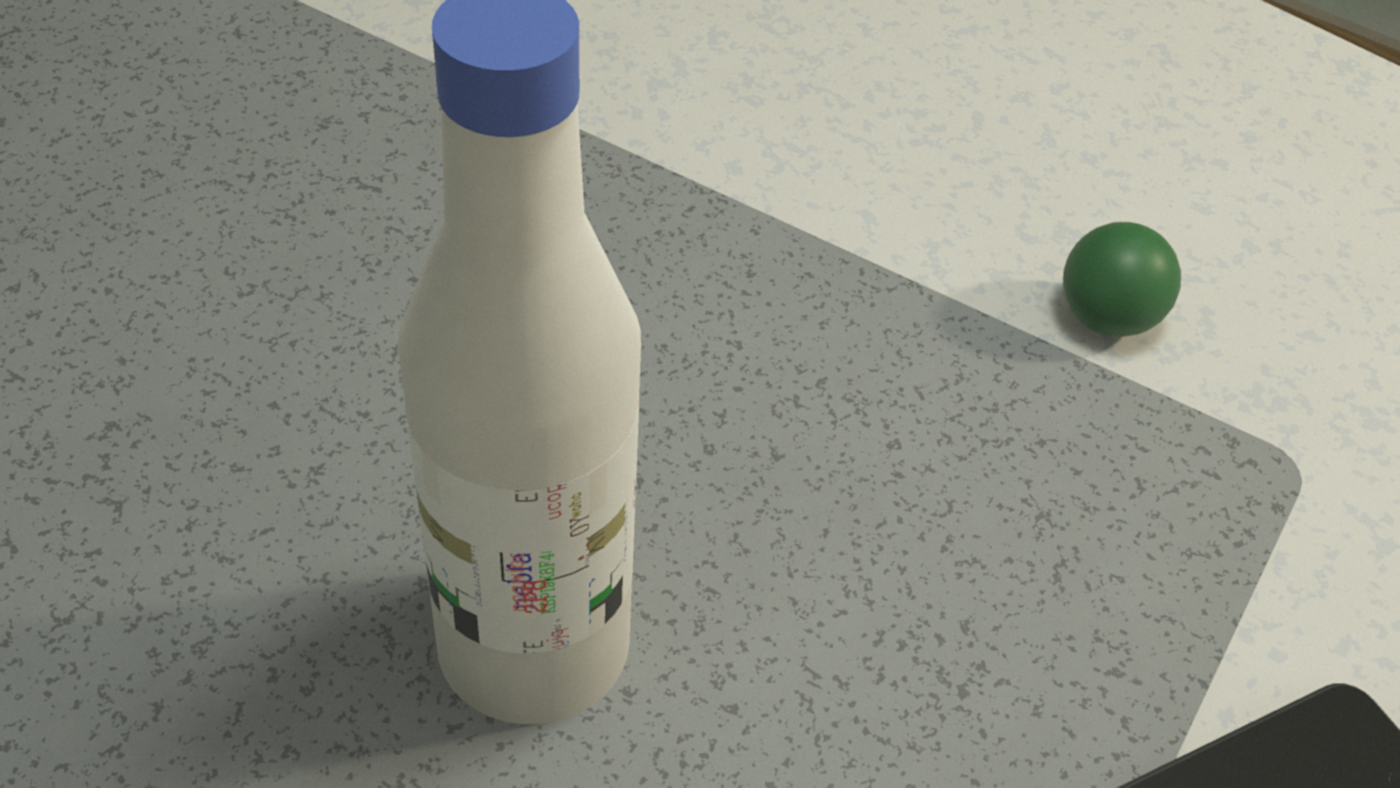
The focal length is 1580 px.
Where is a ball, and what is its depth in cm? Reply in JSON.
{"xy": [1122, 279], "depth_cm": 56.8}
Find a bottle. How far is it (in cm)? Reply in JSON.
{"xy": [521, 379], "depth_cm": 36.6}
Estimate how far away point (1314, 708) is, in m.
0.485
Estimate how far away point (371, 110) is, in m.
0.660
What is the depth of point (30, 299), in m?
0.579
